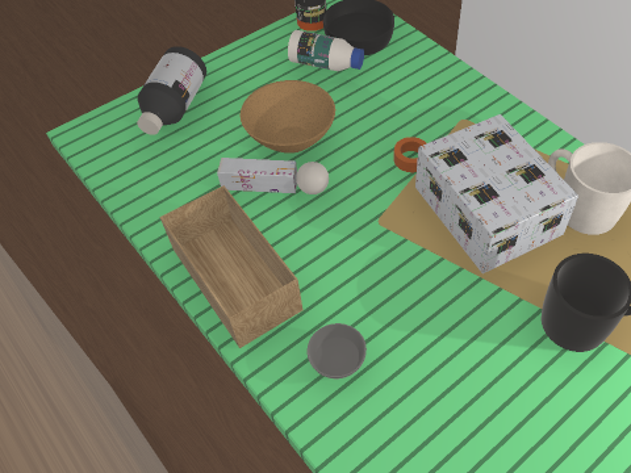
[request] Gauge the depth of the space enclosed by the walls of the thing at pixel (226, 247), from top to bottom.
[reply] approximately 2.5 inches
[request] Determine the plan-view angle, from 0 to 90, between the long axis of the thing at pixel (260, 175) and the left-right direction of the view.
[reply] approximately 7°
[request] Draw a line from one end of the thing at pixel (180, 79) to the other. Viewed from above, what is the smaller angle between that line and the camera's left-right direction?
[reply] approximately 75°
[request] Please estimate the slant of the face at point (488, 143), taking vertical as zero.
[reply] approximately 90°
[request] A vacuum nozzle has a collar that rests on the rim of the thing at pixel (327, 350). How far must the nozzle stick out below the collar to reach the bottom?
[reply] approximately 0.7 inches
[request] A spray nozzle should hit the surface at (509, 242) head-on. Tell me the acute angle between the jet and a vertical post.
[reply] approximately 90°
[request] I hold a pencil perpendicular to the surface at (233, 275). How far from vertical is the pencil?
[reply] approximately 0°
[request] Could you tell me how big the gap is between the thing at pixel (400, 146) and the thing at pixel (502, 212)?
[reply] approximately 0.9 inches
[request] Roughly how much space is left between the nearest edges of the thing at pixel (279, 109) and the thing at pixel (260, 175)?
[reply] approximately 0.6 inches
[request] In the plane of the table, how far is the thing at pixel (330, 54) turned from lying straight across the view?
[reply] approximately 20°
